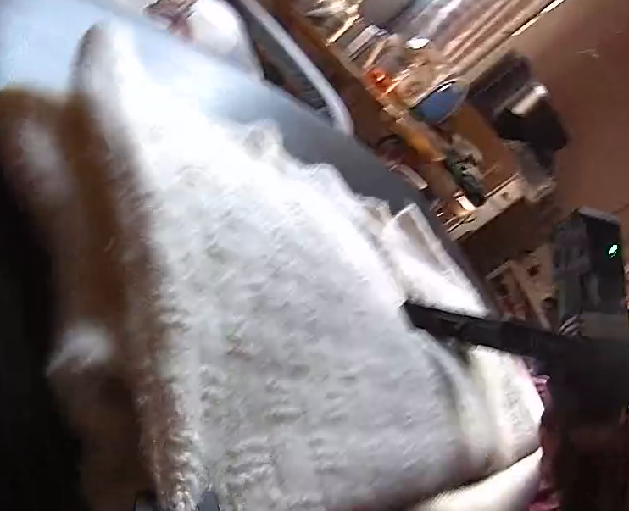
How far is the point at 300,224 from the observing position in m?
0.260

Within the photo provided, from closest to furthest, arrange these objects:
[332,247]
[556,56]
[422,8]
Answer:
[332,247]
[422,8]
[556,56]

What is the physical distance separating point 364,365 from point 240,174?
0.346ft

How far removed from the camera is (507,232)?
2975mm

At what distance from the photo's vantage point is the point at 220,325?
0.558 ft

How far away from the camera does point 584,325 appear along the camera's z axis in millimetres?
263

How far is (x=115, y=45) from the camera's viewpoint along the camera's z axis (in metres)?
0.225

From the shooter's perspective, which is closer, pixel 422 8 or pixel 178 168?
pixel 178 168

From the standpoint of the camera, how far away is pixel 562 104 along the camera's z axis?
2.822 meters

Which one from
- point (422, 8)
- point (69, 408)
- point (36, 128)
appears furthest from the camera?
point (422, 8)

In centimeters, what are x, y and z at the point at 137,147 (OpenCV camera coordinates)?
(-5.8, -3.9, 16.9)

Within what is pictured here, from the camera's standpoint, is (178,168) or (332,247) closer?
(178,168)

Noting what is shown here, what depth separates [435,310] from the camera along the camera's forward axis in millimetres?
313

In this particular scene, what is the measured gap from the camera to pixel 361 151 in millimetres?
772

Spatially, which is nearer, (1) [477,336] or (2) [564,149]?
(1) [477,336]

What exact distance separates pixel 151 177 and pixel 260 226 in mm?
71

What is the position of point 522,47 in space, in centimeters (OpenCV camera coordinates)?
(106.2, -103.5, 228.3)

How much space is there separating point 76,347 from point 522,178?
2495 millimetres

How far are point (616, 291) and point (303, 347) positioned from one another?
0.626ft

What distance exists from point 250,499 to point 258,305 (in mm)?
75

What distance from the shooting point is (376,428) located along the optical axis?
0.711 ft

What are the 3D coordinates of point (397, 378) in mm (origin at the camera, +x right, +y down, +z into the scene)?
(43, 59, 255)

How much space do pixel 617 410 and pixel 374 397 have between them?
0.167 metres
